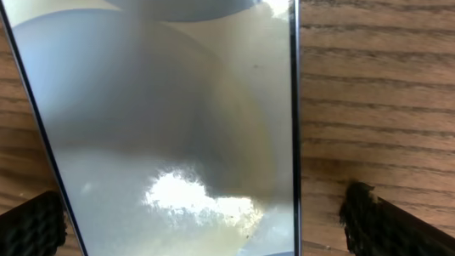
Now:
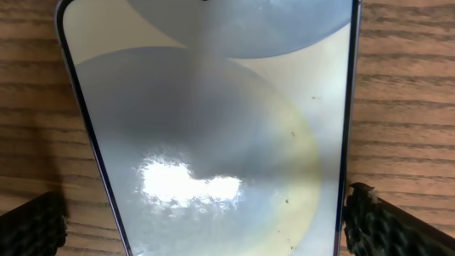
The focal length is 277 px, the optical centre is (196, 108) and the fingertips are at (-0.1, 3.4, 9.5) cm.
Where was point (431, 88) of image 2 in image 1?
[395, 64]
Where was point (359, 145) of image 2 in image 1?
[320, 126]
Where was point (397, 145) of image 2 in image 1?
[363, 128]
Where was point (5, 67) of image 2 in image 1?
out of view
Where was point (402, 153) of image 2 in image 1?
[370, 138]
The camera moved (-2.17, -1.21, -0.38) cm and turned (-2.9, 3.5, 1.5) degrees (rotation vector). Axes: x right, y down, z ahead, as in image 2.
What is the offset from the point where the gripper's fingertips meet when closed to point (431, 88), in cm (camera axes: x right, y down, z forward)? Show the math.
Same point in image 1: (395, 64)
Lens distortion: small
Corrected for the turn = (395, 64) rotated by (2.9, -3.5, -1.5) degrees = (371, 47)
Shift in x = 371 - 431 = -60 px
Pixels from centre = 371 - 196 = 175 px
Depth = (focal length * move right - pixels from centre * move ahead) / shift = (277 * (-2.17) - 175 * (-0.38)) / (-60) = (-601.09 - (-66.5)) / (-60) = -534.59 / (-60) = 8.9 cm
Right of the camera ≈ 7.7 cm
Down from the camera ≈ -0.7 cm
Offset = (right, down, depth) - fingertips = (7.7, -0.7, 8.9) - (-0.1, 3.4, 9.5) = (7.8, -4.1, -0.6) cm
Is that point where the fingertips would close? no
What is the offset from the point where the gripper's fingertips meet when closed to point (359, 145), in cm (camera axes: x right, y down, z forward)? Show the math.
Same point in image 1: (320, 126)
Lens distortion: small
Corrected for the turn = (320, 126) rotated by (2.9, -3.5, -1.5) degrees = (300, 109)
Shift in x = 300 - 359 = -59 px
Pixels from centre = 300 - 196 = 104 px
Depth = (focal length * move right - pixels from centre * move ahead) / shift = (277 * (-2.17) - 104 * (-0.38)) / (-59) = (-601.09 - (-39.52)) / (-59) = -561.57 / (-59) = 9.5 cm
Right of the camera = (x - centre x) * depth / focal length = (359 - 196) * 9.5 / 277 = 5.6 cm
Down from the camera = (y - centre y) * depth / focal length = (145 - 108) * 9.5 / 277 = 1.3 cm
Offset = (right, down, depth) - fingertips = (5.6, 1.3, 9.5) - (-0.1, 3.4, 9.5) = (5.7, -2.1, 0.0) cm
Is that point where the fingertips would close? no
